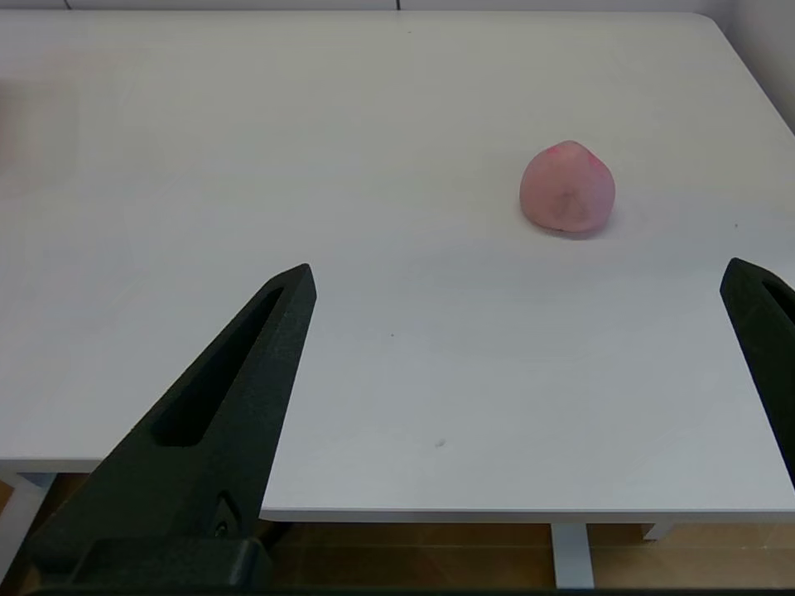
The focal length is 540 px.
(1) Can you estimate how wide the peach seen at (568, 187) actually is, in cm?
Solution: 6.8 centimeters.
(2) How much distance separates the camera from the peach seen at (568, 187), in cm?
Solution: 36.5 centimeters.
